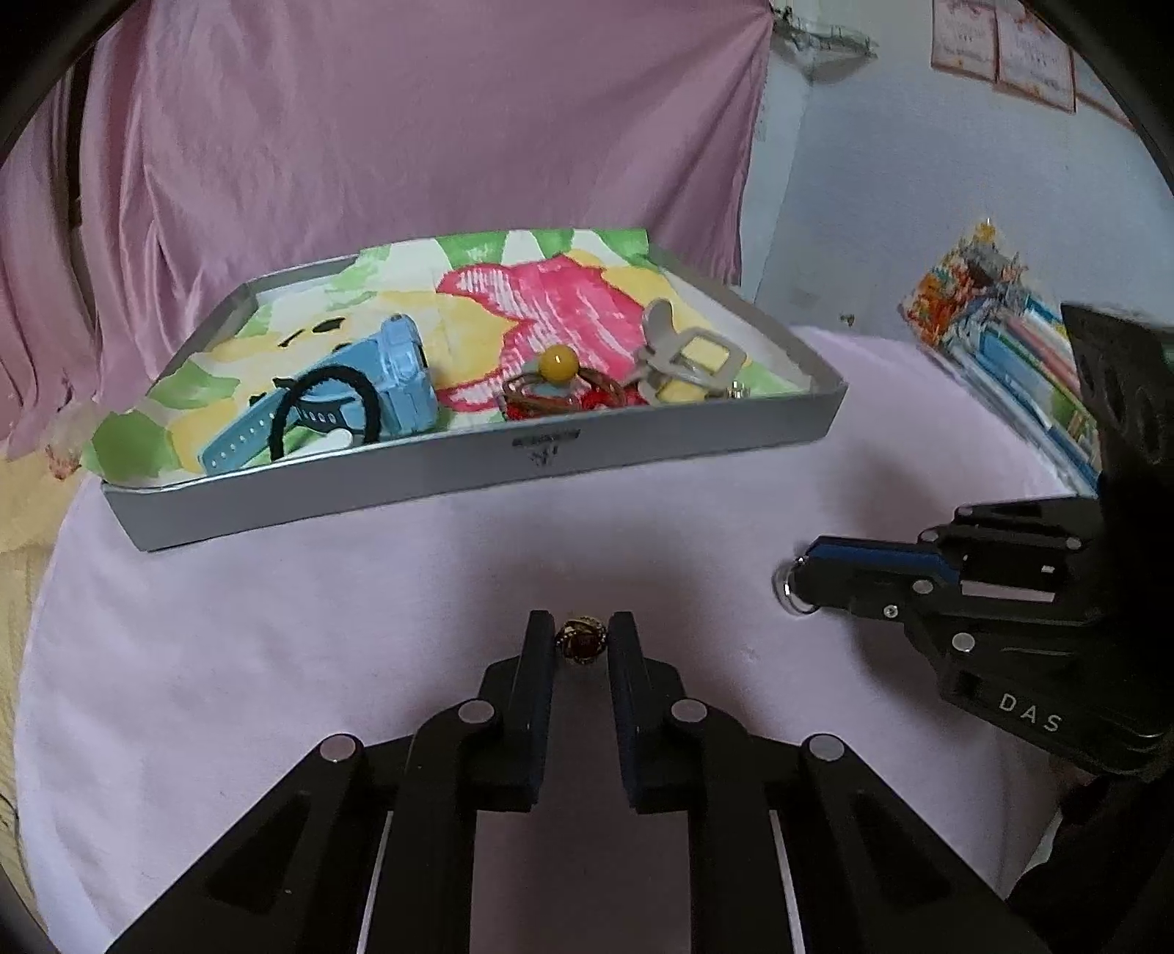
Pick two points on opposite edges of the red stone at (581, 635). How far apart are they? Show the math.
Real size ≈ 1.4 cm
Edges: (581, 617), (581, 664)
Size in pixels = 664 − 617 = 47 px
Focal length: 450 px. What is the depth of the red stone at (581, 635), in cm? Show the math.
Depth = focal length × real size ÷ size in pixels = 450 × 1.4 ÷ 47 = 13.4 cm
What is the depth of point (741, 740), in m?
0.069
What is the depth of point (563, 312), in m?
0.283
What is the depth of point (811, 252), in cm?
102.6
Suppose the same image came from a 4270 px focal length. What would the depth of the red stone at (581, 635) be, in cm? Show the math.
Depth = focal length × real size ÷ size in pixels = 4270 × 1.4 ÷ 47 = 127.2 cm
